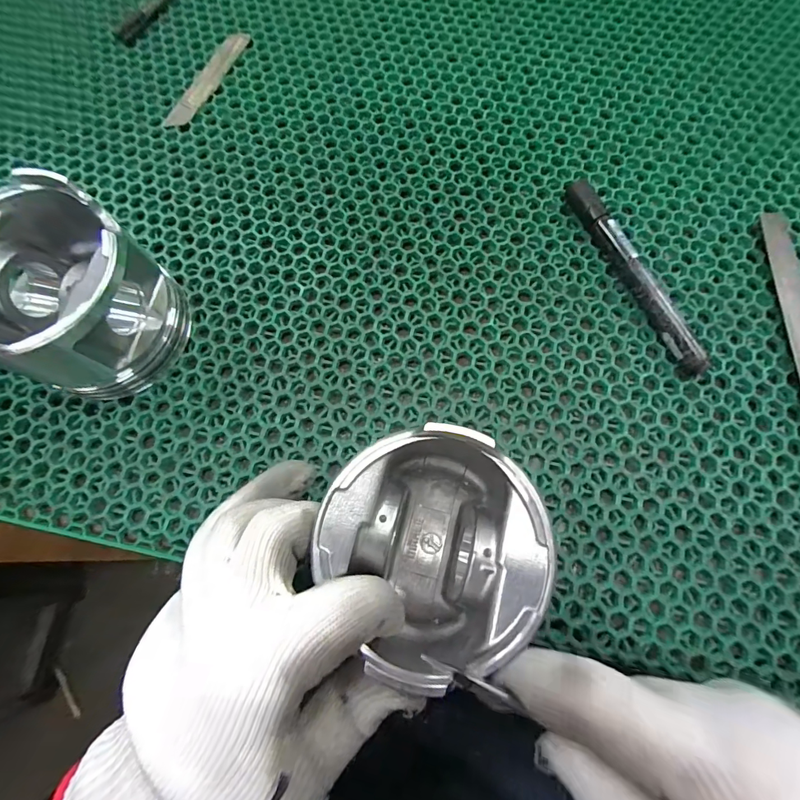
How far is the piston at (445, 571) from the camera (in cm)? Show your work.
Edges: (432, 423), (432, 697)
Physical span parallel to the image plane ≈ 12.5 cm
Span in the image = 697 - 423 = 274 px
Focal length ≈ 420 px
Depth = focal length * physical span / span in the image = 420 * 12.5 / 274 = 19.2 cm
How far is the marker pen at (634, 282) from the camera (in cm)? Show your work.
Edges: (570, 181), (703, 374)
Physical span parallel to the image plane ≈ 14.7 cm
Span in the image = sqrt((703 - 570)^2 + (374 - 181)^2) = 234 px
Depth = focal length * physical span / span in the image = 420 * 14.7 / 234 = 26.4 cm
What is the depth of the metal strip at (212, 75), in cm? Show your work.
Edges: (243, 33), (172, 127)
Physical span parallel to the image plane ≈ 9.2 cm
Span in the image = sqrt((243 - 172)^2 + (127 - 33)^2) = 118 px
Depth = focal length * physical span / span in the image = 420 * 9.2 / 118 = 32.7 cm
